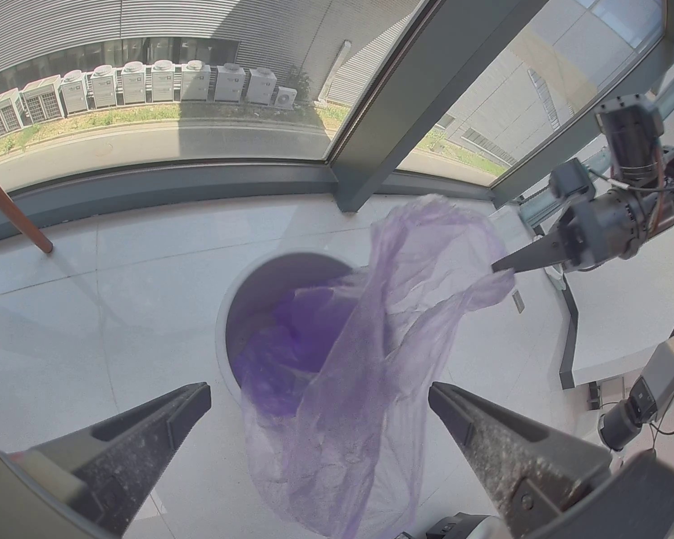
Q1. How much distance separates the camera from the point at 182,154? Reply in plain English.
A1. Approximately 17.6 inches.

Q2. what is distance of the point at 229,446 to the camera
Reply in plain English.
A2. Around 12.9 inches.

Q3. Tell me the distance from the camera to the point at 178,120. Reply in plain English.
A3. 14.7 inches, roughly.

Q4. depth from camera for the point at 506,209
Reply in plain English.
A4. I'd estimate 67.5 inches.

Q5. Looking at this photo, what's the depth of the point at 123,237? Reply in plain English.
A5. Around 14.7 inches.

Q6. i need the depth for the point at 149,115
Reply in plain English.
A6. Roughly 12.9 inches from the viewpoint.

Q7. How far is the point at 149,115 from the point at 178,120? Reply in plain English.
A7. Around 2.4 inches, point to point.

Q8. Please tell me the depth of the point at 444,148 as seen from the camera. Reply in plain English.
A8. 34.7 inches, roughly.

